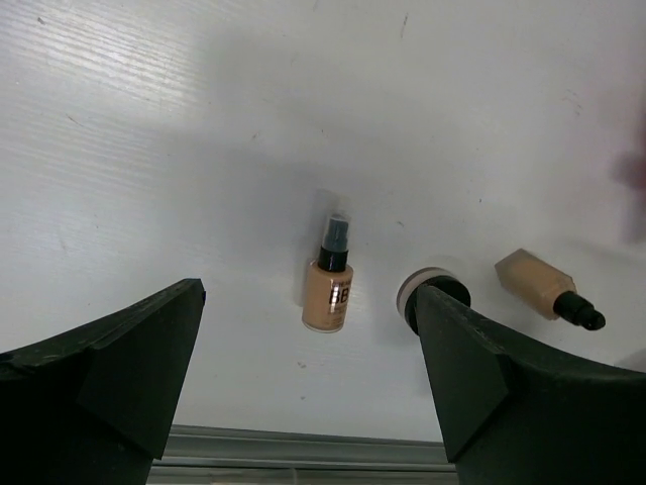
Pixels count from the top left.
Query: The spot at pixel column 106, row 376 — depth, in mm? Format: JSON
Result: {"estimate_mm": 85}
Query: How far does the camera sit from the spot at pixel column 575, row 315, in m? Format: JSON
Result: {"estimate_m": 0.311}
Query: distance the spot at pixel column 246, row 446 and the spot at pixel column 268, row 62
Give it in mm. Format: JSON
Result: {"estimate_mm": 357}
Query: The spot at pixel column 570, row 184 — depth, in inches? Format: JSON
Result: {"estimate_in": 14.6}
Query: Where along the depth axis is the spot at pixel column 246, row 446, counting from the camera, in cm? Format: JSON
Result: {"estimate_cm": 40.1}
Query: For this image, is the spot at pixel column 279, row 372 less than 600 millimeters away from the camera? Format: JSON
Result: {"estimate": true}
